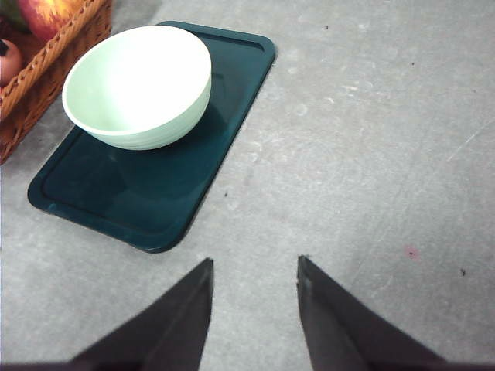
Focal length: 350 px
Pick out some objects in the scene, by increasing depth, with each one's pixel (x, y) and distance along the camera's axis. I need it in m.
- dark green tray: [146, 200], 0.314 m
- brown wicker basket: [29, 93], 0.353 m
- light green bowl: [145, 87], 0.360 m
- brown round fruit: [11, 59], 0.380 m

